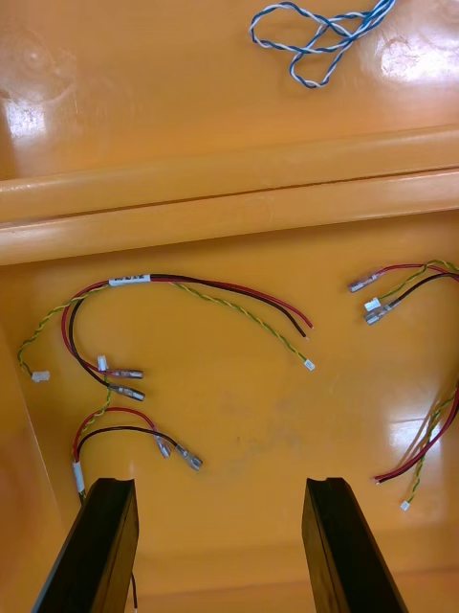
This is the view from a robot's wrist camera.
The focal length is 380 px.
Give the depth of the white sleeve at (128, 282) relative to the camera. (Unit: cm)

~21.4 cm

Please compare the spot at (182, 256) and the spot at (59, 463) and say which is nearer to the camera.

The spot at (182, 256)

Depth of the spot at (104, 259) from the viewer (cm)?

~21.2 cm

